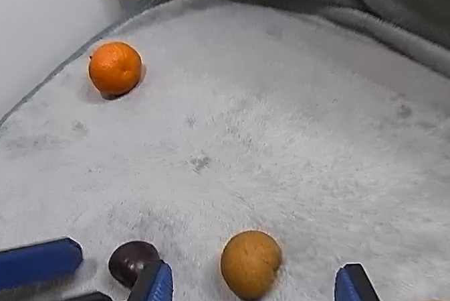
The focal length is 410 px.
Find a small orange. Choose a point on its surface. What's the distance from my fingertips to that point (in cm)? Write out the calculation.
Where the fingertips would meet: pixel (252, 280), depth: about 12.9 cm
Small orange: pixel (114, 69), depth: about 25.8 cm
Ahead = object depth - fingertip depth = 25.8 - 12.9 = 12.9 cm
Right of the fingertips: about -9.0 cm
Down from the fingertips: about -10.1 cm
Total distance = sqrt(ahead^2 + right^2 + down^2) = sqrt(12.9^2 + (-9.0)^2 + (-10.1)^2) = 18.7 cm
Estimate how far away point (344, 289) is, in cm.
11.0
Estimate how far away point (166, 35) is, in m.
0.30
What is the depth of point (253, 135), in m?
0.22
